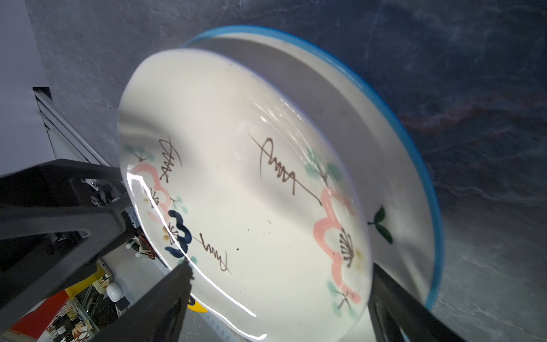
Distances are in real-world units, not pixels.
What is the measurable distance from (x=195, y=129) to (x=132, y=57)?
0.137 m

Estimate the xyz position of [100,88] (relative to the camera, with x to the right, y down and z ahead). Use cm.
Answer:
(-22.7, -9.1, 24.6)

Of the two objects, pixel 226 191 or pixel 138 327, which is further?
pixel 226 191

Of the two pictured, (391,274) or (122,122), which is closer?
(391,274)

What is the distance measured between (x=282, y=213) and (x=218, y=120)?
6.5cm

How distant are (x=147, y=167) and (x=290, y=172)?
104mm

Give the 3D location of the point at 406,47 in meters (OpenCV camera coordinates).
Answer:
(0.059, -0.050, 0.087)

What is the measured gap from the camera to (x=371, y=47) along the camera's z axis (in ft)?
0.307

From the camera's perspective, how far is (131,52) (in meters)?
0.189

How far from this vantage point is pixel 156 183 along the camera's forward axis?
0.458 ft

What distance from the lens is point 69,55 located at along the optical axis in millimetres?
259

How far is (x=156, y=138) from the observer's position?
5.48 inches

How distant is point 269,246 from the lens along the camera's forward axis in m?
0.137

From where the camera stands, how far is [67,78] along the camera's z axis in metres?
0.287

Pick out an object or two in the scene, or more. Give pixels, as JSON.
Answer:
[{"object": "blue-rimmed plate", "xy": [385, 133]}]

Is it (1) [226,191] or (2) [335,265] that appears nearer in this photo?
(2) [335,265]

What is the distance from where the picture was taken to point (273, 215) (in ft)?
0.411

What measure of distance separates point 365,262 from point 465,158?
6.6 centimetres
